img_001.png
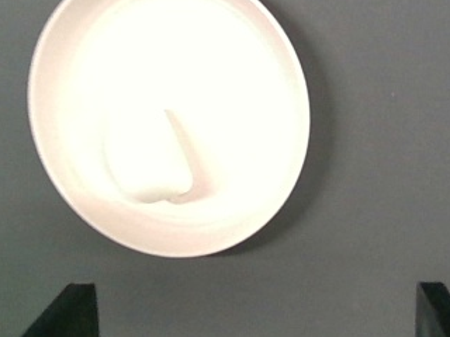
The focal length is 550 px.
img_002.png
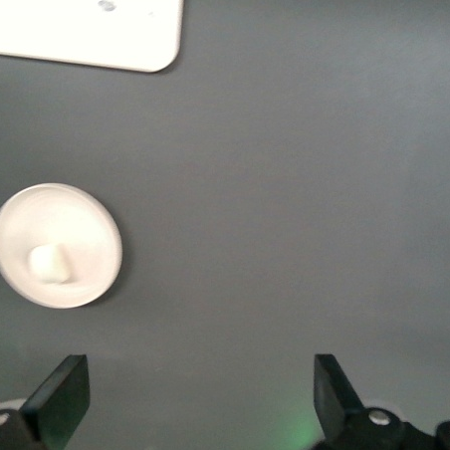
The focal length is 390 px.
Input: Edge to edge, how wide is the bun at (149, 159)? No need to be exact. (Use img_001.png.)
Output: 2 inches.
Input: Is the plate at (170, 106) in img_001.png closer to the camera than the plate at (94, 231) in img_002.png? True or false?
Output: True.
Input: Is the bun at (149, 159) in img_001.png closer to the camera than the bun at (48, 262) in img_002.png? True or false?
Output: True.
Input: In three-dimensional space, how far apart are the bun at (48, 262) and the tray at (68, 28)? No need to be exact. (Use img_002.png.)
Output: 13 inches.
